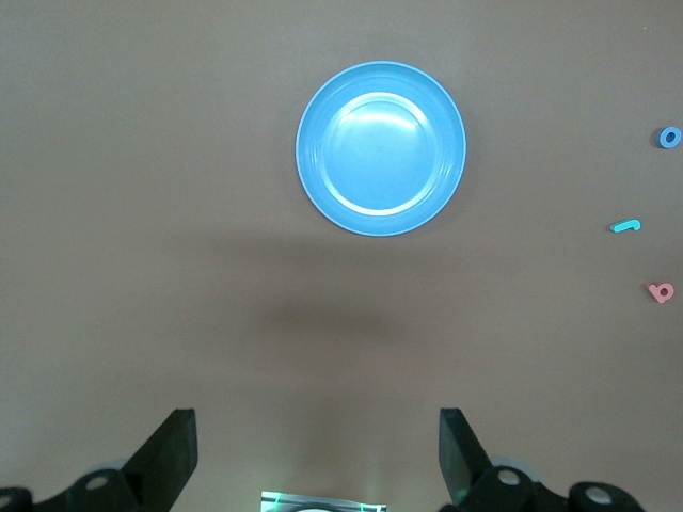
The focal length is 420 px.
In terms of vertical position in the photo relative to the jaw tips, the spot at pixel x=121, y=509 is further down.
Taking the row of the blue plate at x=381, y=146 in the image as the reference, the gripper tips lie below it.
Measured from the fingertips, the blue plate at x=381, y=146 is 389mm away.
